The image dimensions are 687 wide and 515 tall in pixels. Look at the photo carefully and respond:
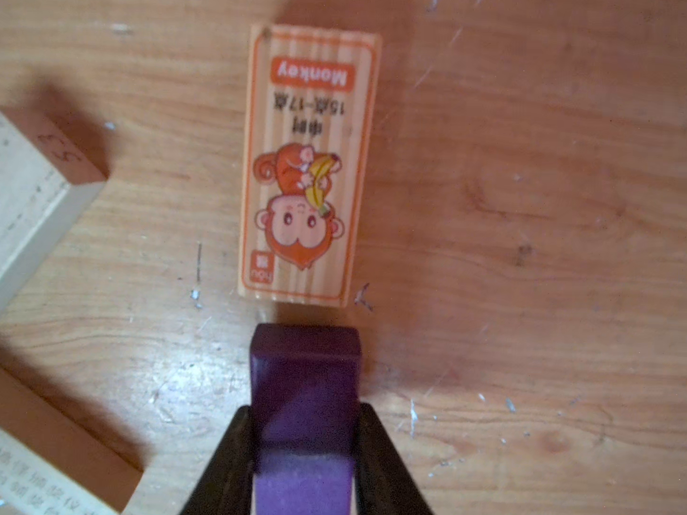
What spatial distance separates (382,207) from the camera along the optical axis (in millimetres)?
91

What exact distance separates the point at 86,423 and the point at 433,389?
12.1 centimetres

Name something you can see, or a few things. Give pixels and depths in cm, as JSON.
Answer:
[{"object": "purple block", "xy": [306, 372], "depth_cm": 8.3}]

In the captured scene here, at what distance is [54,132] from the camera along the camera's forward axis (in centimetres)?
7.6

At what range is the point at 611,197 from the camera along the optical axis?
94 millimetres

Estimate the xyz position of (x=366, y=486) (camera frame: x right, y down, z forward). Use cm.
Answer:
(0.5, 5.1, 8.0)

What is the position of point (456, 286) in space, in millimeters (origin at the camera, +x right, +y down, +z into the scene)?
(32, 8, 98)

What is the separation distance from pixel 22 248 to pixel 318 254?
0.08 meters

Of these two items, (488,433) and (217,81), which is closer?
(217,81)

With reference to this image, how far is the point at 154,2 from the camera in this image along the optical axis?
7.3cm

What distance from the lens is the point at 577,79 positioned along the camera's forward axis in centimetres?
8.5

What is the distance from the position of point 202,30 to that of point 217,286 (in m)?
0.07

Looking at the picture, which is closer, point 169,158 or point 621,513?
point 169,158

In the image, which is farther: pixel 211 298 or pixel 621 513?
pixel 621 513

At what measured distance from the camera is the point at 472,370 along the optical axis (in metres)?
0.11

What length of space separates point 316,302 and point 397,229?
0.03 m

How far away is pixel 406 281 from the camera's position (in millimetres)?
97

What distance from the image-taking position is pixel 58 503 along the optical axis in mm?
97
